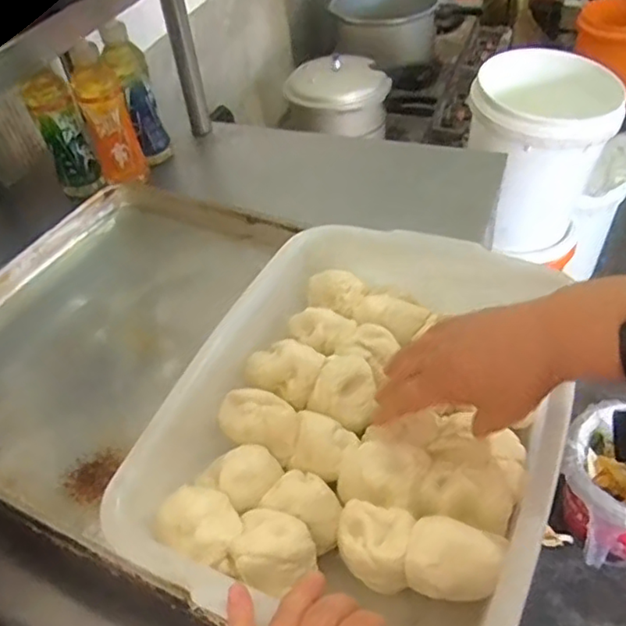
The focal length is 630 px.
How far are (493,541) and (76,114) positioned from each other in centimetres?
85.2

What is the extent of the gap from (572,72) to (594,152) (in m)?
0.166

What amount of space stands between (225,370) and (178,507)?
126 millimetres

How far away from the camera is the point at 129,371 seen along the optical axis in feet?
2.034

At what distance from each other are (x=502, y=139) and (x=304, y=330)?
2.937 ft

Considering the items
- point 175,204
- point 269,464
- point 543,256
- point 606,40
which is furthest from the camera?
point 606,40

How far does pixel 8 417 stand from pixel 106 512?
0.795ft

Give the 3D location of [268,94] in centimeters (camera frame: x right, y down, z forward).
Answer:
(-14.2, -69.2, 201.1)

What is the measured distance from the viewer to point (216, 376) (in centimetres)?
51.7

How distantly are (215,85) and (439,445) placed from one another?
4.871 feet

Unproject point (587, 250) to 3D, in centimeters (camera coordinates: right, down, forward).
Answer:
(75.3, -17.2, 170.4)

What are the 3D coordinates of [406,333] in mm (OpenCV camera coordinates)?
(85, 19, 566)

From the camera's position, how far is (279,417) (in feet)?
1.602

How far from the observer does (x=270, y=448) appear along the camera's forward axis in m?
0.486

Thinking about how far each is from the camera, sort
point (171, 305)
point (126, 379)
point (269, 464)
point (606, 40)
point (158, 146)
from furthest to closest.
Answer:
point (606, 40) > point (158, 146) > point (171, 305) > point (126, 379) > point (269, 464)

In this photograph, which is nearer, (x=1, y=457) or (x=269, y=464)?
(x=269, y=464)

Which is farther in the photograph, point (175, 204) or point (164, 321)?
point (175, 204)

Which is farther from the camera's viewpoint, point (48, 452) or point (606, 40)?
point (606, 40)

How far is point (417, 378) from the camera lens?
16.55 inches

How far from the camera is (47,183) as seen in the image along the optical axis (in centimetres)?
112.3

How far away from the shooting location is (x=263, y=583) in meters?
0.418

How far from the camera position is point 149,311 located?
67.5 cm

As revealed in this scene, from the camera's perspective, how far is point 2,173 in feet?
3.497
